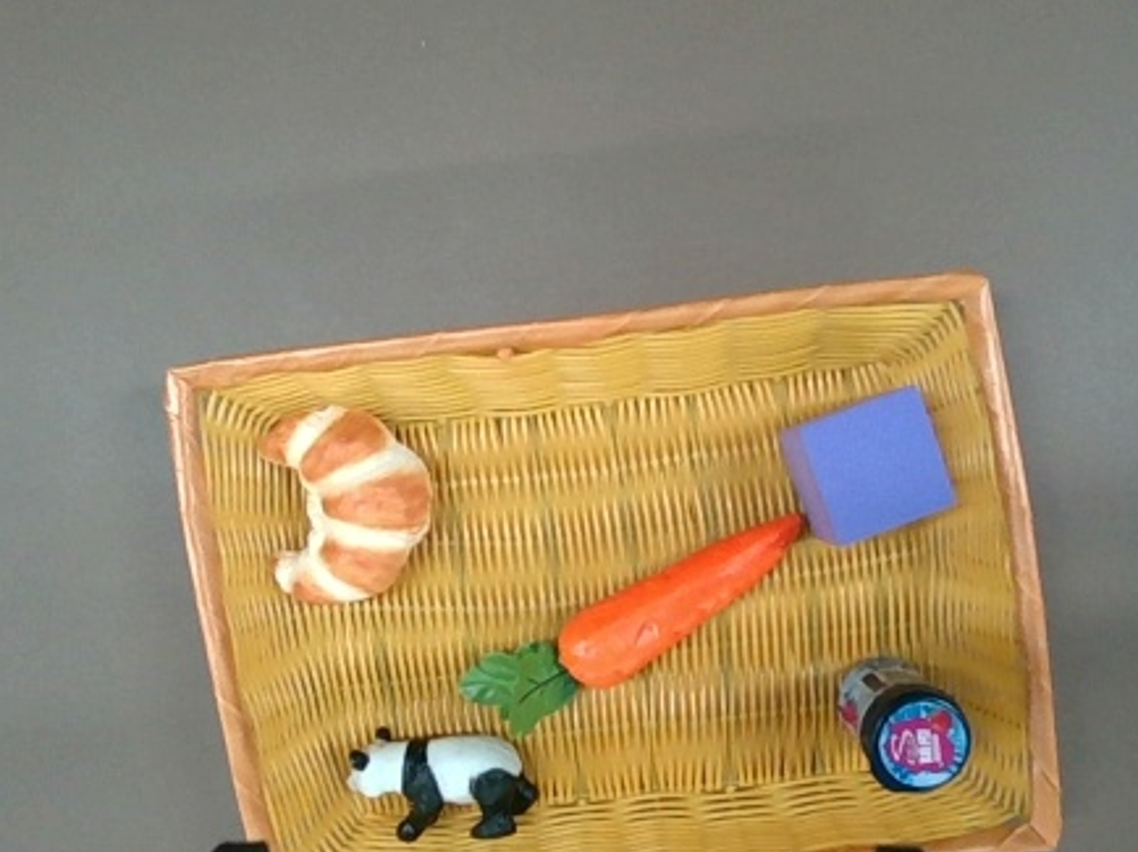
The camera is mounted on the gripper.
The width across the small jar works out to 4.4cm.
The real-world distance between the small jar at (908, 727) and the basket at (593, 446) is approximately 21.3cm.
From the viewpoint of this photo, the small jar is 46.3cm away.
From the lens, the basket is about 54.2cm away.
